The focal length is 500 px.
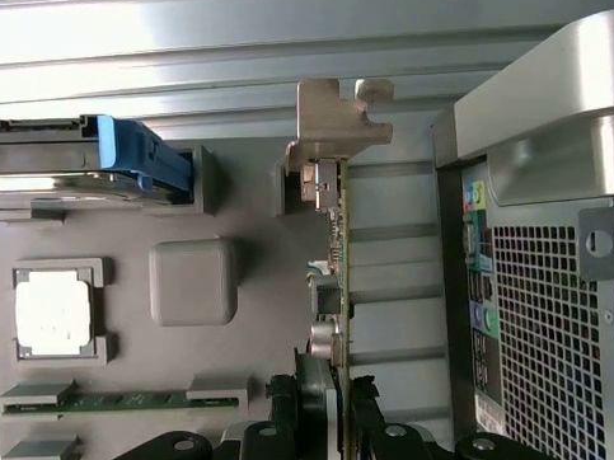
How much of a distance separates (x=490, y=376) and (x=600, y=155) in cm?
15.8

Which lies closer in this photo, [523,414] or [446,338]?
[523,414]

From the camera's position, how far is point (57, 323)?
29.0 cm

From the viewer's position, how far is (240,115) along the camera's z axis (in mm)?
317

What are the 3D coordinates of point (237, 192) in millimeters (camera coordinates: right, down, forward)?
(-44, -23, 311)

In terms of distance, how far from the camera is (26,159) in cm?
15.9

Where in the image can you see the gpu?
(334,289)

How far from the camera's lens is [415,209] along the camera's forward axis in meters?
0.320

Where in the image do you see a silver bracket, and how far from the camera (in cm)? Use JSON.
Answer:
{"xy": [337, 125], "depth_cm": 13.6}

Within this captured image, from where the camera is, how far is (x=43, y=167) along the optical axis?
0.522ft

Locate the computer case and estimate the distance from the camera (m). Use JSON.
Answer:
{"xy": [549, 313], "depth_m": 0.212}

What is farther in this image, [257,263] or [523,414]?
[257,263]

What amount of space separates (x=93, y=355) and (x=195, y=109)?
16.3 cm

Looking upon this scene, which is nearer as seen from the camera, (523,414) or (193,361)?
(523,414)

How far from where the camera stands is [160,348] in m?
0.309

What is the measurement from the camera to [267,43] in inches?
12.47

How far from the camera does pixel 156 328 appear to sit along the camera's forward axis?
12.16 inches

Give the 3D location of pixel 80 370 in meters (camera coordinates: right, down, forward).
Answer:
(-0.141, 0.088, 0.305)

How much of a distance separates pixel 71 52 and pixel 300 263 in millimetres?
196

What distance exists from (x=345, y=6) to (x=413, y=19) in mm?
44
